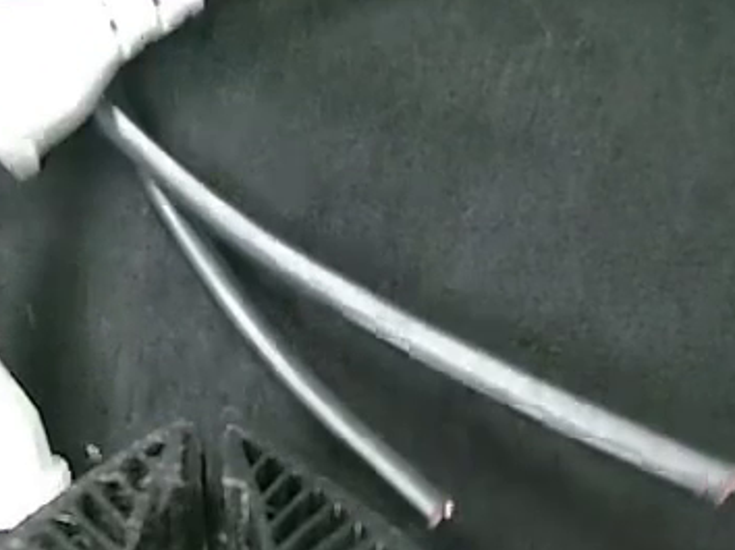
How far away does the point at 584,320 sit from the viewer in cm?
14.2

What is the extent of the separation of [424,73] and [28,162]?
61 millimetres

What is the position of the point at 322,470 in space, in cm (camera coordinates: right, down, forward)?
(-0.7, 2.9, 13.8)

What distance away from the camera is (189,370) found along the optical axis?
0.140 m

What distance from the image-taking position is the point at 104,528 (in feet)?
0.348

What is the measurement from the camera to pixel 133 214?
0.470ft

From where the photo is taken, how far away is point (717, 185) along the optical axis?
14.5 cm

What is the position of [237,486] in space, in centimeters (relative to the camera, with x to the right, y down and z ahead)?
(-1.6, 2.7, 11.8)

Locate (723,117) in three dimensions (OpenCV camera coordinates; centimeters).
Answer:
(5.2, -2.3, 14.7)

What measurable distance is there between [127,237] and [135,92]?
0.076ft

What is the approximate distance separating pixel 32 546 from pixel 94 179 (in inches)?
2.50

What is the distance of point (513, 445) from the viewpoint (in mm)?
139

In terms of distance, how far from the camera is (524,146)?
14.6 cm

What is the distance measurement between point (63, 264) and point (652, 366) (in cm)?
8.9

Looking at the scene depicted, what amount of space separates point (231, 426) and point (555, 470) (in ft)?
0.156

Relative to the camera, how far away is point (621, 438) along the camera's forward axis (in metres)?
0.136

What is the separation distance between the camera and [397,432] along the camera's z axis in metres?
0.139

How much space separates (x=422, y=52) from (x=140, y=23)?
4.3 cm
